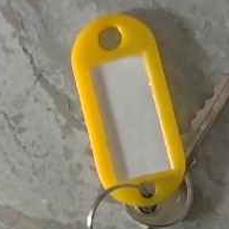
i need the depth for the keys at x=128, y=126
I need it in cm. Just the number.
Answer: 11.8
For this image, determine the depth of the point at x=181, y=183. I need it in cm. Just the number.
Answer: 11.5
Report the depth value at the point at x=168, y=28. I need it in cm. Just the number.
Answer: 11.8
I'd like the distance from the camera to the point at x=180, y=95. I need it in cm. Just the number.
Answer: 11.7
